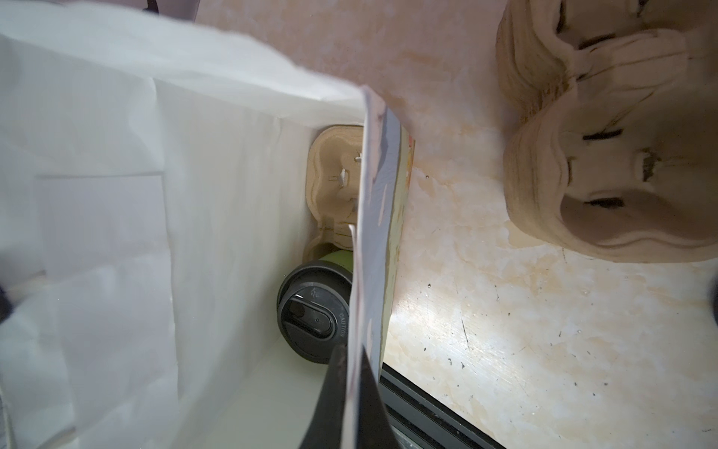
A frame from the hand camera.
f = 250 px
Operator: Depth order question: does the spot at 477,46 come after the spot at 365,336 going away from the camera? Yes or no?
Robot: Yes.
Operator: Could you tell me how far apart the spot at 453,362 and the spot at 477,46 really are? Answer in a sentence.
Robot: The straight-line distance between the spot at 453,362 and the spot at 477,46 is 34.7 cm.
Operator: Where along the depth axis is the spot at 453,362, counting from the camera? Answer in a sentence.
Robot: Looking through the camera, the spot at 453,362 is about 31.0 cm away.
Operator: Need to know the nearer one: the spot at 464,360 or the spot at 530,181. Answer in a sentence.
Robot: Weighing the spot at 464,360 against the spot at 530,181 for camera distance, the nearer is the spot at 530,181.
Operator: Estimate the distance between the camera and the spot at 607,315. Answer in a sentence.
Robot: The picture puts the spot at 607,315 at a depth of 25.8 cm.
Operator: How far is the spot at 429,259 to the spot at 365,336? Answer in a sentence.
Robot: The spot at 365,336 lies at a distance from the spot at 429,259 of about 23.9 cm.
Operator: Estimate depth: the spot at 429,259. Answer in a sentence.
Robot: The range from the camera to the spot at 429,259 is 31.1 cm.
